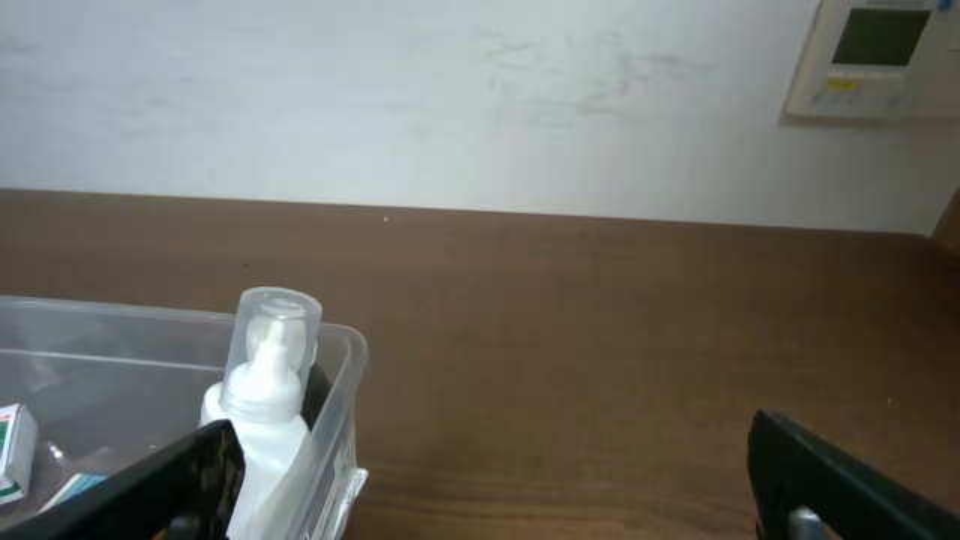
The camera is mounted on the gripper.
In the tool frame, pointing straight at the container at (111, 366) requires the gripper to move down.
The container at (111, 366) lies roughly 25.3cm from the fingertips.
